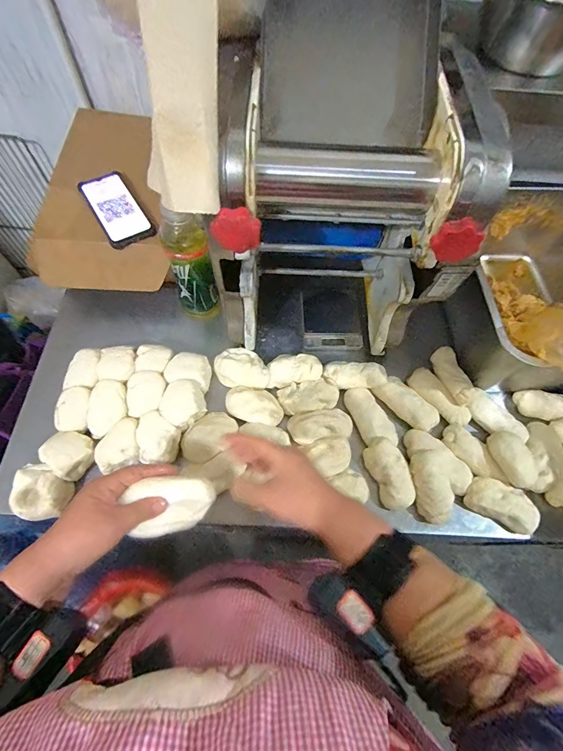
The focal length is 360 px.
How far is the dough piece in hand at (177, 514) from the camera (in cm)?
39.8
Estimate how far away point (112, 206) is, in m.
0.64
